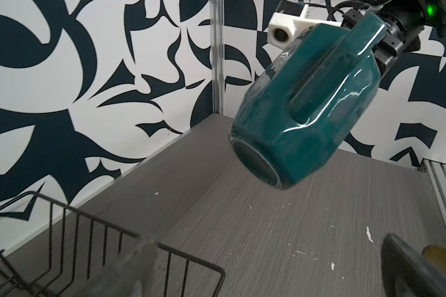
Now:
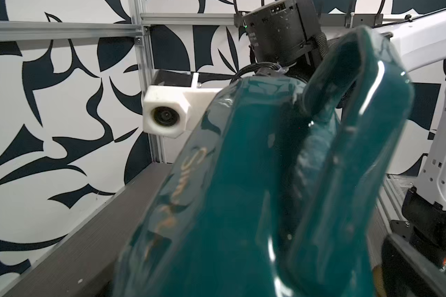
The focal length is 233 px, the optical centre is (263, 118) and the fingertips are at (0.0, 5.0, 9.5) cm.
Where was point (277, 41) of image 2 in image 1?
out of view
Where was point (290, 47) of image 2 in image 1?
out of view
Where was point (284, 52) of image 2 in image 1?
out of view
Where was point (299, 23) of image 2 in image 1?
out of view
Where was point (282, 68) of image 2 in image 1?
[373, 7]
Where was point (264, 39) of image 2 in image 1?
out of view
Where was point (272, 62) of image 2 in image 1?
[364, 2]
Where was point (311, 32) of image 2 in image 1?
out of view
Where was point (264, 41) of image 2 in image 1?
out of view
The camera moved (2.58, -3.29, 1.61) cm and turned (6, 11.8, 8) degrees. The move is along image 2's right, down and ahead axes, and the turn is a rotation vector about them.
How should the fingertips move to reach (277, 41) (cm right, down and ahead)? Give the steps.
In image 1: out of view, so can't triangulate
Depth by eye ≈ 21.4 cm
Right of the camera ≈ 1.3 cm
Down from the camera ≈ -6.6 cm
Offset = (right, down, depth) - fingertips = (1.3, -6.6, 21.4) - (0.0, 5.0, 9.5) = (1.3, -11.6, 11.9) cm
Would closing now pinch that exact spot? no
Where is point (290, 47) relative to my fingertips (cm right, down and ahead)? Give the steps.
In image 1: out of view, so can't triangulate
Depth by eye ≈ 21.5 cm
Right of the camera ≈ 2.4 cm
Down from the camera ≈ -6.1 cm
Offset = (right, down, depth) - fingertips = (2.4, -6.1, 21.5) - (0.0, 5.0, 9.5) = (2.4, -11.1, 12.0) cm
Would closing now pinch that exact spot? no
